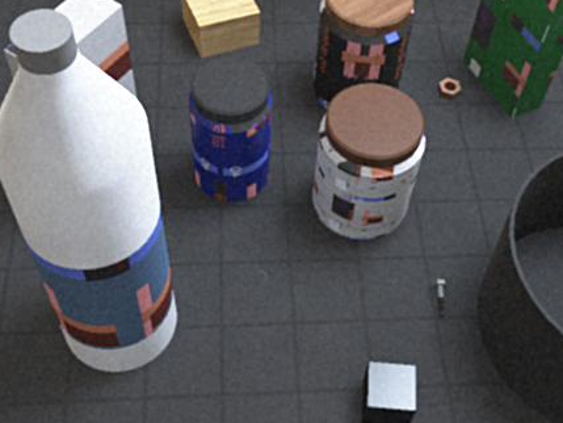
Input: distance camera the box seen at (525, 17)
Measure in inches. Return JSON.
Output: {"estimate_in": 28.4}
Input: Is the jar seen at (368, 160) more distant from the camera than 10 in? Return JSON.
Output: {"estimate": true}
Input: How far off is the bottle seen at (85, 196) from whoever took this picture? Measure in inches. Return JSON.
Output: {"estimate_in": 17.7}
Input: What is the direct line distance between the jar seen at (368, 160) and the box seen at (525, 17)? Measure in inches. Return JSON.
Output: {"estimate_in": 8.9}
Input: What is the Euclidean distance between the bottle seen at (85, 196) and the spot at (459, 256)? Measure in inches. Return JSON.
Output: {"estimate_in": 14.5}
